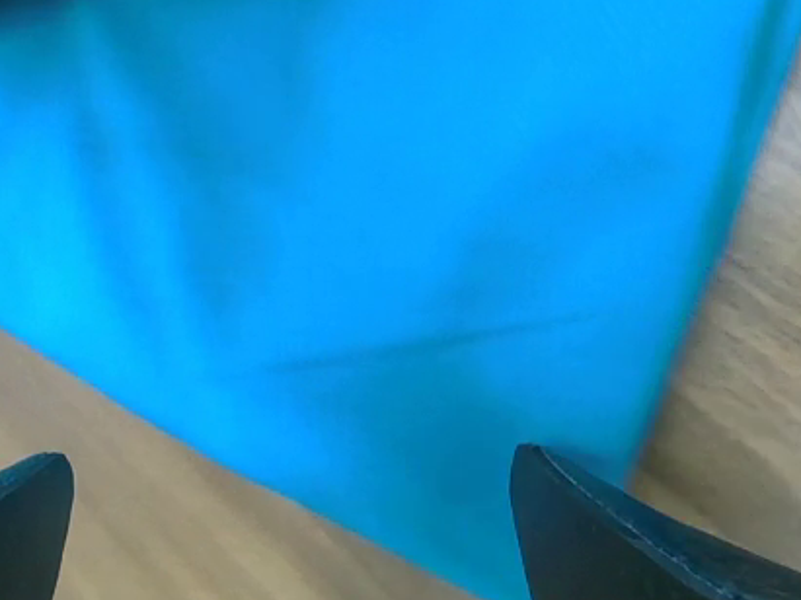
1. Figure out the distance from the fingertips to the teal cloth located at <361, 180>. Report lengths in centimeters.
6.7 cm
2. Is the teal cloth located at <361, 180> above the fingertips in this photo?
yes
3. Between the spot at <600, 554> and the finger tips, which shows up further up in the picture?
the finger tips
